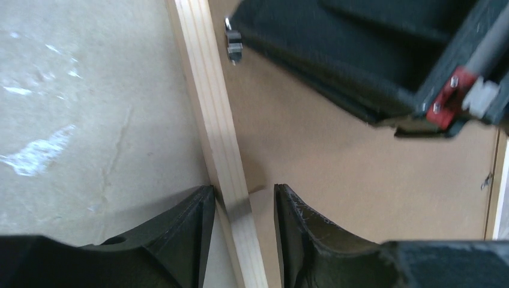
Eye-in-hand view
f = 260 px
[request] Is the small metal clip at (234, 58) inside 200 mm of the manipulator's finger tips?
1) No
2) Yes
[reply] 2
